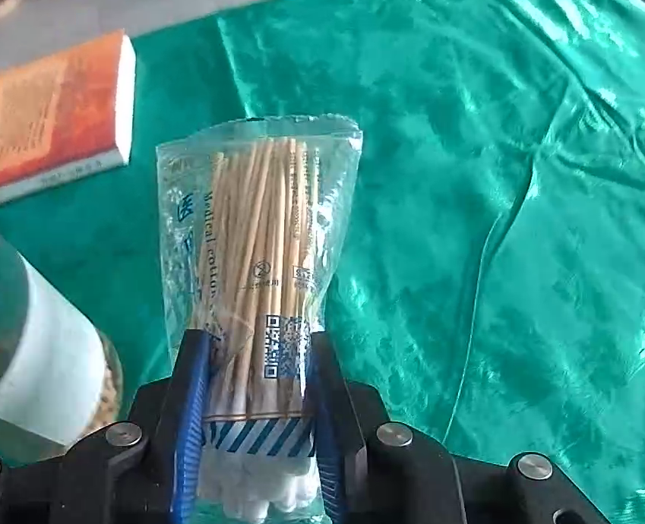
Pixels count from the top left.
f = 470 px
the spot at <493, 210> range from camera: 24.4 centimetres.
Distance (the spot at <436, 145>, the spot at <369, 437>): 22.3 centimetres.
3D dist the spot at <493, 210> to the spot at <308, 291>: 16.2 centimetres.
